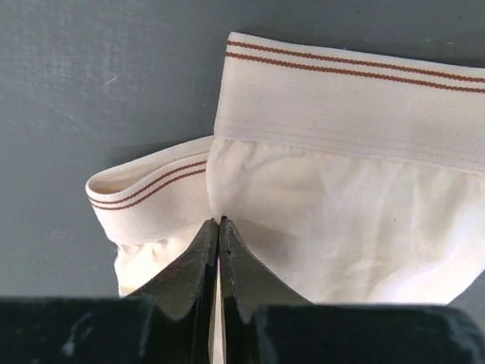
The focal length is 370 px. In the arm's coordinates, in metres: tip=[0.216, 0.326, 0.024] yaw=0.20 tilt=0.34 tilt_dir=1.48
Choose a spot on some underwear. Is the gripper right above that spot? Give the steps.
Underwear: at (370, 173)
Where the gripper would land: (217, 216)
Error right in the picture: about 0.059 m
Error up in the picture: about 0.021 m
Picture right, in the arm's axes = (cos(yaw), sin(yaw)) = (cos(0.20), sin(0.20)) = (0.980, 0.199)
Picture up, in the arm's axes = (-sin(yaw), cos(yaw)) = (-0.199, 0.980)
Move = error right * picture right + error up * picture up = 0.059 * (0.980, 0.199) + 0.021 * (-0.199, 0.980) = (0.054, 0.032) m
Target = tip + move = (0.216, 0.326) + (0.054, 0.032) = (0.270, 0.358) m
Length of the move = sqrt(0.054^2 + 0.032^2) = 0.063 m
Lined up (within 0.02 m)? 0.063 >= 0.02, so no
